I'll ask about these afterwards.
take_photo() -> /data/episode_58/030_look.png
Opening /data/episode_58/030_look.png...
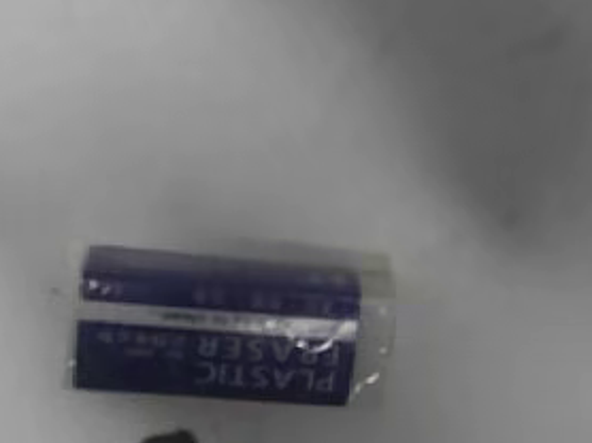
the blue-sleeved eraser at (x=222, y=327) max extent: 52mm.
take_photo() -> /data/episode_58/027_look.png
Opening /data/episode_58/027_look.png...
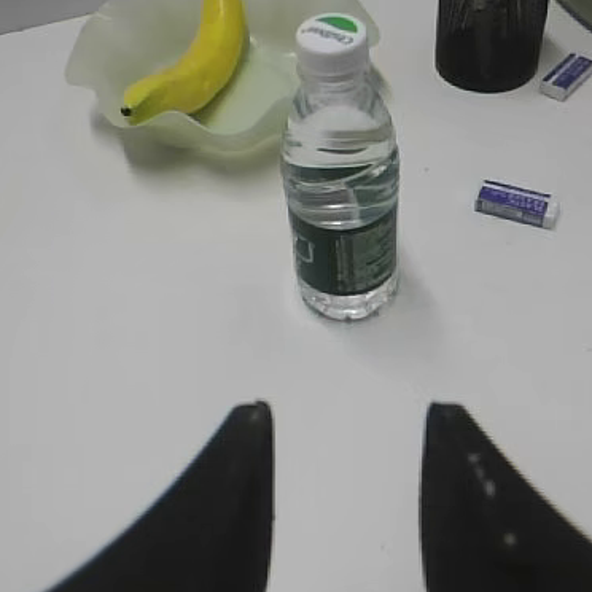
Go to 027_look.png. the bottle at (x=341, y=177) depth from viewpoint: 365mm.
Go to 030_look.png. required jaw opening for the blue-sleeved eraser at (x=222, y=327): 23mm.
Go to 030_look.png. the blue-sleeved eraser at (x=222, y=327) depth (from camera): 162mm.
